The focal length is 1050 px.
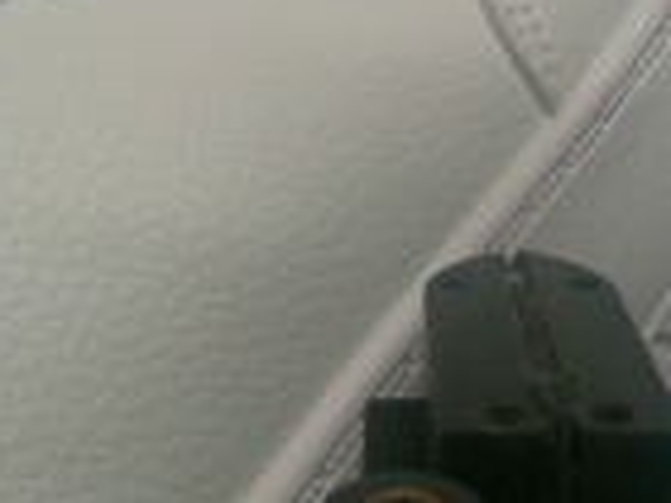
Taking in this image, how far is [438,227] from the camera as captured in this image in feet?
0.422

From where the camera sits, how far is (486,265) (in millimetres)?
113

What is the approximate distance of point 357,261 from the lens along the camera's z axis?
126 mm

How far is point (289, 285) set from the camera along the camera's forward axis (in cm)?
12.4

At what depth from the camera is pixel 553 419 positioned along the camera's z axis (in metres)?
0.079

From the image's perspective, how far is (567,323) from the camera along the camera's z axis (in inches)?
3.66

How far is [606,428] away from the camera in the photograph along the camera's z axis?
7.6cm

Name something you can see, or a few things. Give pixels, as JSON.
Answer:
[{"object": "white sneaker", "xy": [127, 261]}]
